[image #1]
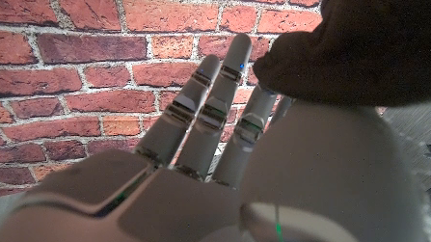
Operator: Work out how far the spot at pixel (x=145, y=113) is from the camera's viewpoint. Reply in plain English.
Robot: That's 59.9 cm.
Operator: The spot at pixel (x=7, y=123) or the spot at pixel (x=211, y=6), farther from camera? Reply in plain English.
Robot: The spot at pixel (x=7, y=123), I'd say.
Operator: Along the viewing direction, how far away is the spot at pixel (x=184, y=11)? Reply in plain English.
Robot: The depth is 45.8 cm.
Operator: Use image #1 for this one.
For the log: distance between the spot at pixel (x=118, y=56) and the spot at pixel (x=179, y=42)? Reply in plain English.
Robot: Estimated: 13.0 cm.
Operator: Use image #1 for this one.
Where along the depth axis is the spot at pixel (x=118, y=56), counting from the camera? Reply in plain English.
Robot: The spot at pixel (x=118, y=56) sits about 49.1 cm away.
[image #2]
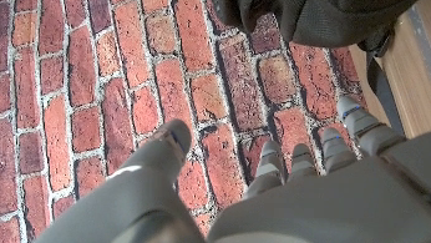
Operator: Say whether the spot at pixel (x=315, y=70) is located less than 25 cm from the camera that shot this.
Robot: No
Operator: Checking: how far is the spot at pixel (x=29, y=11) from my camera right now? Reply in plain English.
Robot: 75.7 cm, roughly.
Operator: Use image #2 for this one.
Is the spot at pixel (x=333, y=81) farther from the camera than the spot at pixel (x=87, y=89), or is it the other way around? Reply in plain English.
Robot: The spot at pixel (x=87, y=89) is further.
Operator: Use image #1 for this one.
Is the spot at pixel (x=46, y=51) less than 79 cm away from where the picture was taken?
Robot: Yes
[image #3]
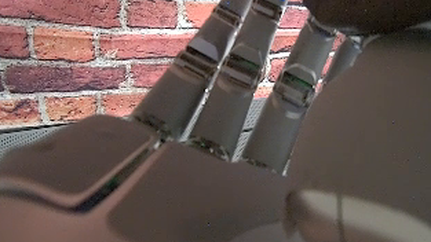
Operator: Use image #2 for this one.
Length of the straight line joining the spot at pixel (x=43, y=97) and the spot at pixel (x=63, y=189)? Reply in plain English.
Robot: Approximately 19.8 cm.
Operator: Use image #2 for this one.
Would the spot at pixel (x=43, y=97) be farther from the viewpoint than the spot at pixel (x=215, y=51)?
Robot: Yes
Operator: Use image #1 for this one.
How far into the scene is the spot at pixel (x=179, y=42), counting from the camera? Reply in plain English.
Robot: I'd say 50.2 cm.
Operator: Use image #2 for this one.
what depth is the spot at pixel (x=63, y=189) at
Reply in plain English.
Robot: The depth is 62.5 cm.
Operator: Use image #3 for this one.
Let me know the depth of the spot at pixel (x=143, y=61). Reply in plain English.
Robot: The spot at pixel (x=143, y=61) sits about 63.6 cm away.
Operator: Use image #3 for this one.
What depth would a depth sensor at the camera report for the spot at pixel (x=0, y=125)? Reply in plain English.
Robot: Close to 68.6 cm.
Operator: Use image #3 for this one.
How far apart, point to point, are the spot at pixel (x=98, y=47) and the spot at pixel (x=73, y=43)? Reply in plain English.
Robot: About 3.7 cm, straight-line.
